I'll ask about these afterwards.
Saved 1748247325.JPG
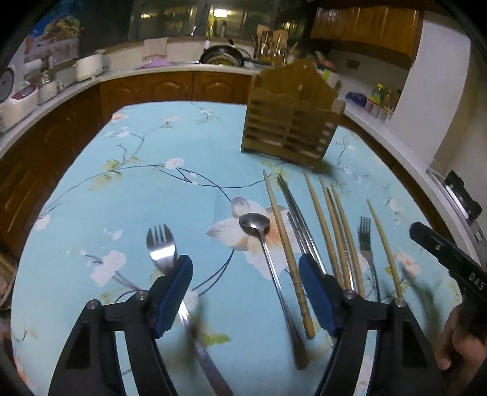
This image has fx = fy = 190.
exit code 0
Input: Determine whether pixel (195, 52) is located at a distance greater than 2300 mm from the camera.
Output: No.
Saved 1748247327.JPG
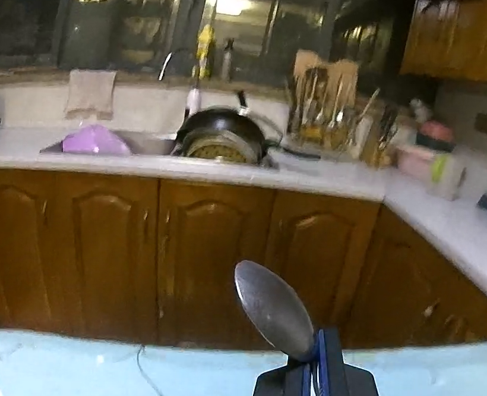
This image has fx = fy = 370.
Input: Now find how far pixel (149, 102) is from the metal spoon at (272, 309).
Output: About 1562 mm.
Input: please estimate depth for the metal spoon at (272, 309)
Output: About 110 mm.
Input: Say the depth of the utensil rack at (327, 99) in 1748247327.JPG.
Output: About 1478 mm.
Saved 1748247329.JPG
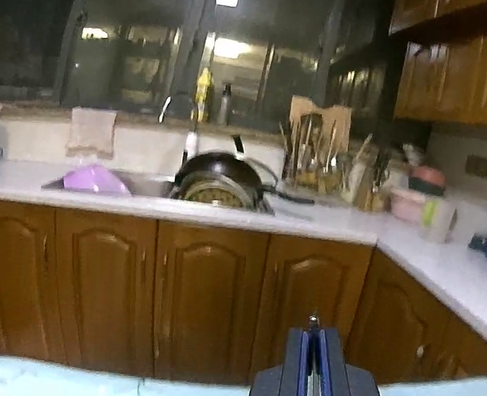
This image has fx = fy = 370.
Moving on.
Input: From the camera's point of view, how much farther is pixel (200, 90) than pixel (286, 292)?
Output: About 579 mm.
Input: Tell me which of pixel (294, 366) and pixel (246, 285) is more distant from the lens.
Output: Pixel (246, 285).
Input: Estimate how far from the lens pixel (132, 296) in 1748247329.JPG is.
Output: About 1043 mm.
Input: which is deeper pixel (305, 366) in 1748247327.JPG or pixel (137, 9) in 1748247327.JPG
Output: Pixel (137, 9) in 1748247327.JPG.
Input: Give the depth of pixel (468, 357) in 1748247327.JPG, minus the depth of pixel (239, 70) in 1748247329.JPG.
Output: -1142 mm.
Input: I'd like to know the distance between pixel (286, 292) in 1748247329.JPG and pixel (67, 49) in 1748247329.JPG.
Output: About 1546 mm.
